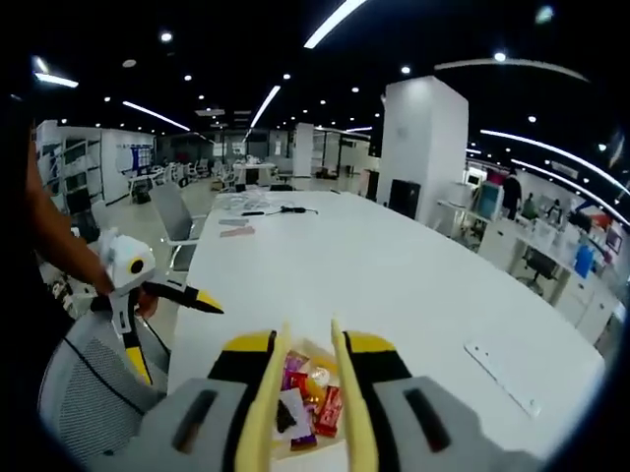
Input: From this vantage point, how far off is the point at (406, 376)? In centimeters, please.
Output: approx. 6.0 centimeters
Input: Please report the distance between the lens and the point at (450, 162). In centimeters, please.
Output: approx. 236.7 centimeters
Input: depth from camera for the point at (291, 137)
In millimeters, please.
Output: approx. 5882 millimeters
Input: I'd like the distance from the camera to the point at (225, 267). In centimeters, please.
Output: approx. 57.2 centimeters
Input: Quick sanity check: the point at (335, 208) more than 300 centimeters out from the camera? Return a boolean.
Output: false
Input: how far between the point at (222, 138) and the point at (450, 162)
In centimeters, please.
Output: approx. 611.5 centimeters
